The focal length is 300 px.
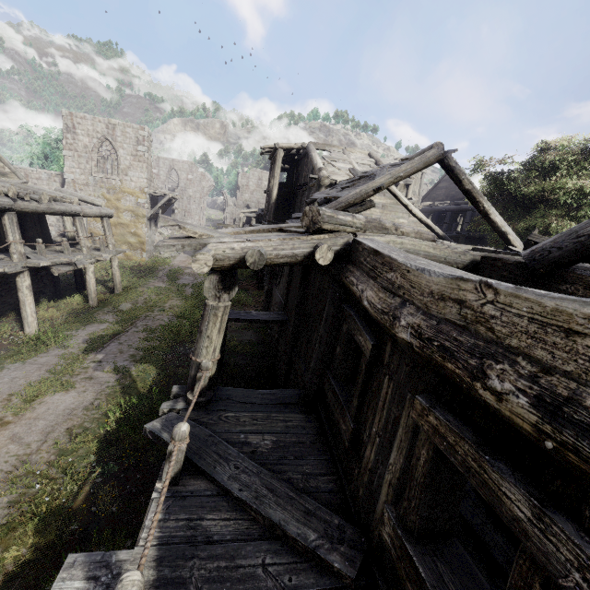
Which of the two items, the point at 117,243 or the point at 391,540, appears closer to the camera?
the point at 391,540

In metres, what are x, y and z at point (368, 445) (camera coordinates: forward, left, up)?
(3.42, -0.85, -1.75)

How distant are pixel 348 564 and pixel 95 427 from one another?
265 inches

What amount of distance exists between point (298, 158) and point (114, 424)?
75.8 ft

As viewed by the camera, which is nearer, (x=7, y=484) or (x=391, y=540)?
(x=391, y=540)

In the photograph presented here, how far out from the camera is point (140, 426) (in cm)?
705

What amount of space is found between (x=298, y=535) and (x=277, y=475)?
35.3 inches

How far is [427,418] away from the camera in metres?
2.28

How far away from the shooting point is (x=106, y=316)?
13.9 metres

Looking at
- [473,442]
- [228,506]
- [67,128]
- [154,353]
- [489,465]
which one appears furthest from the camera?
[67,128]

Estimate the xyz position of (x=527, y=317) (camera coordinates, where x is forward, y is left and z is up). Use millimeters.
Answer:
(1735, -1369, -133)

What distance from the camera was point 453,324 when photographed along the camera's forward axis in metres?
2.30

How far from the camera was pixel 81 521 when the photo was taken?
504cm

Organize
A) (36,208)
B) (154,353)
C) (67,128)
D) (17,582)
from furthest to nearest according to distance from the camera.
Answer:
(67,128) → (36,208) → (154,353) → (17,582)

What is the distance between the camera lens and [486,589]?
6.91 ft

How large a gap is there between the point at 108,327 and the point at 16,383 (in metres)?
4.74

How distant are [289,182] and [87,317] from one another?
18907 mm

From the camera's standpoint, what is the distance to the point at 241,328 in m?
14.8

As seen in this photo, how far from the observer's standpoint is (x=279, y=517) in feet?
10.6

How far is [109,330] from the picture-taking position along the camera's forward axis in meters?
12.3

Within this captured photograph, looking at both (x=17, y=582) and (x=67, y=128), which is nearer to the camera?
(x=17, y=582)

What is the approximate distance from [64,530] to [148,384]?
4.53 meters

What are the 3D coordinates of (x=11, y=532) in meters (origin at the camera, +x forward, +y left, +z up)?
(4.64, 4.46, -3.73)
